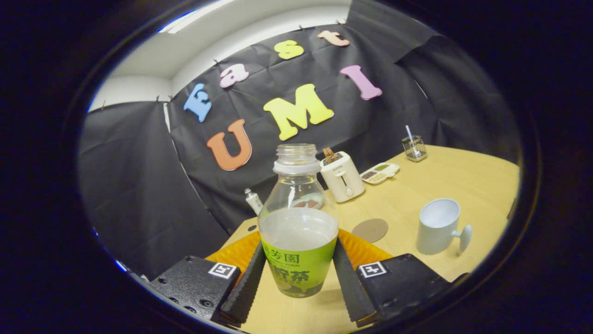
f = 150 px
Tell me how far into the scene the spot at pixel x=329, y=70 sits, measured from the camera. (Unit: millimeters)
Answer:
About 728 mm.
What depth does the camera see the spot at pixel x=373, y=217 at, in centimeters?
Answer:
About 35.7 cm from the camera.
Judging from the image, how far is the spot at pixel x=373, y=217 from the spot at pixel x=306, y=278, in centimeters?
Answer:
Roughly 33.2 cm in a straight line.
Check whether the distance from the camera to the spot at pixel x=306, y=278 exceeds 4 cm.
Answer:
Yes.
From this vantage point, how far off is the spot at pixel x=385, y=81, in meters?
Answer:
Approximately 0.681 m.
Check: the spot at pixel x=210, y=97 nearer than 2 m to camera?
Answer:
Yes.
